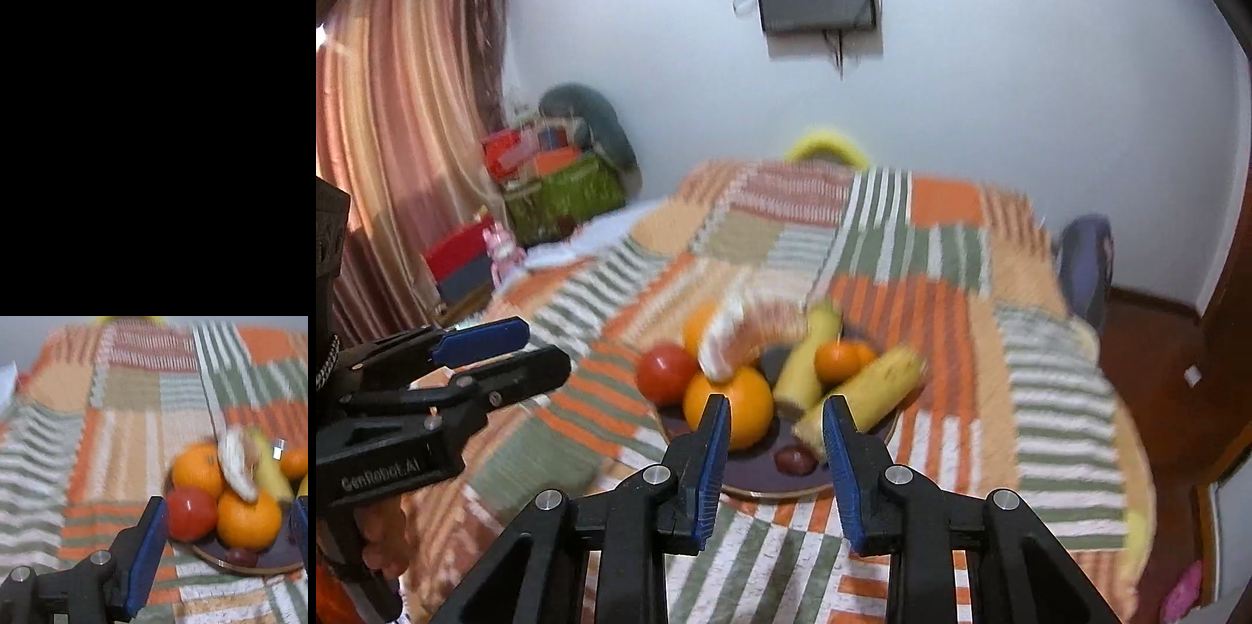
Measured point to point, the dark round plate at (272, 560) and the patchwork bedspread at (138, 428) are 26.3 cm apart.
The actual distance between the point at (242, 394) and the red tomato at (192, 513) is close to 29.2 cm.
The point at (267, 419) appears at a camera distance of 41.1 cm.
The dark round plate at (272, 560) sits 24.7 cm from the camera.
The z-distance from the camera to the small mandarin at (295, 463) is 27.7 cm.
